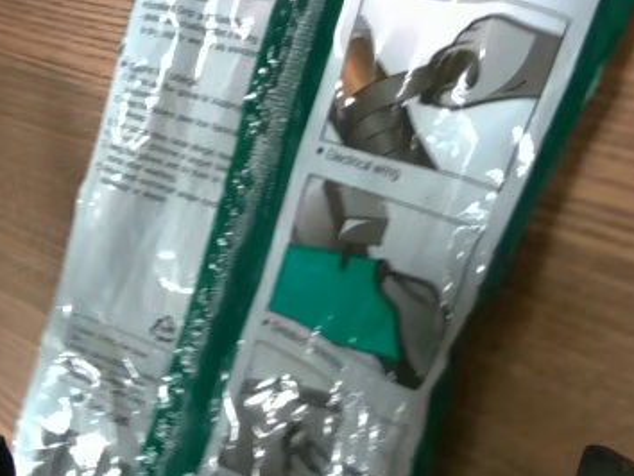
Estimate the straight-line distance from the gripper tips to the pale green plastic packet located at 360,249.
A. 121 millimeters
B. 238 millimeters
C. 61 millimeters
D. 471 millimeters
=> C. 61 millimeters
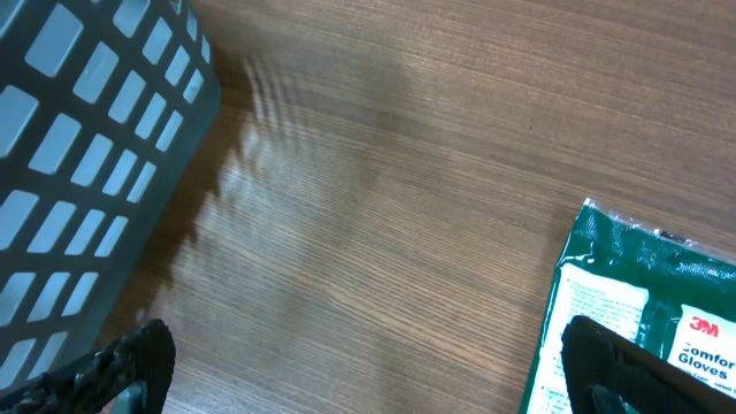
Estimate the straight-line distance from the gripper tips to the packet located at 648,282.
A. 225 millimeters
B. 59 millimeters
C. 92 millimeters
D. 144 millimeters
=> A. 225 millimeters
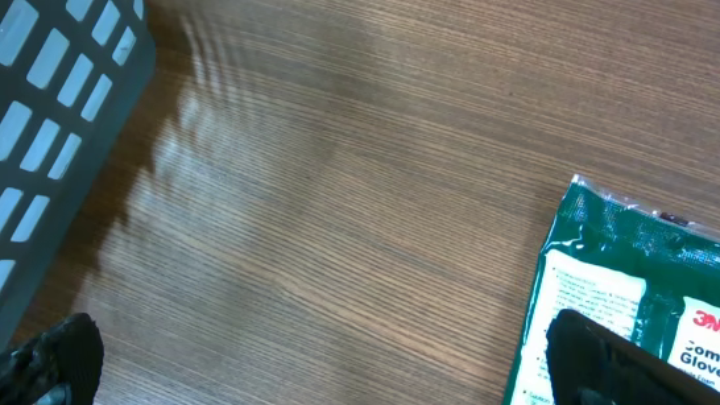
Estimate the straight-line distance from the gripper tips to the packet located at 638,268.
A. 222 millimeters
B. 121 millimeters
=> A. 222 millimeters
